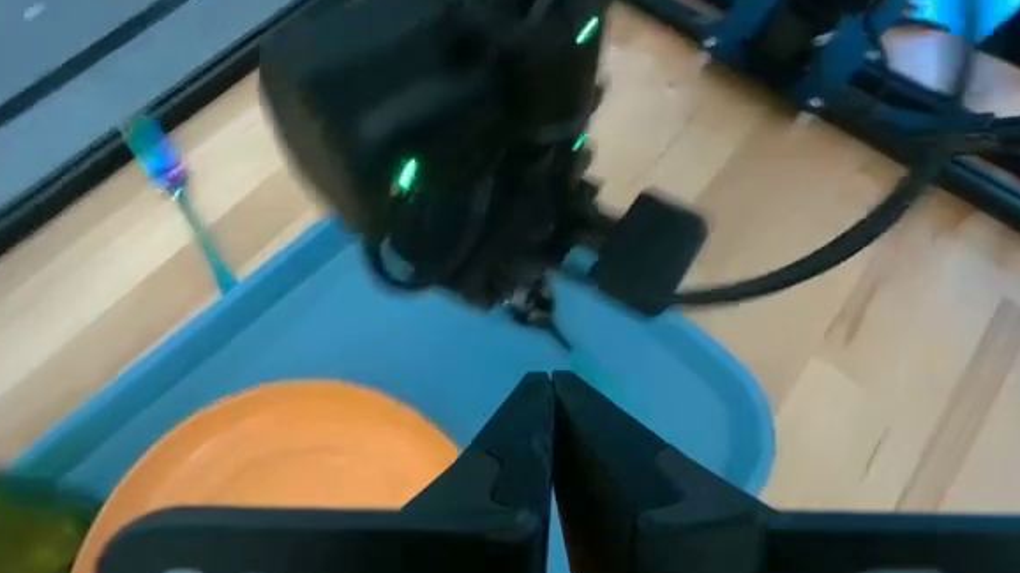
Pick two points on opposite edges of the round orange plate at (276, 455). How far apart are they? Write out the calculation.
Physical size ~ 20.6 cm
Edge pixels: (88, 531), (419, 414)
Size in pixels = sqrt((419 - 88)**2 + (531 - 414)**2) = 351 px
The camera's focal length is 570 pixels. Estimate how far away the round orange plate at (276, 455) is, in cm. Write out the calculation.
Distance from the camera = focal length * physical size / size in pixels = 570 * 20.6 / 351 = 33.5 cm
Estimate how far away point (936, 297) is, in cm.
45.3
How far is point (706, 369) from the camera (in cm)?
42.2
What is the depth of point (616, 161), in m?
0.50
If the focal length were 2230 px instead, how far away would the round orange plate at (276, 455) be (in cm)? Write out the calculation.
Distance from the camera = focal length * physical size / size in pixels = 2230 * 20.6 / 351 = 130.9 cm
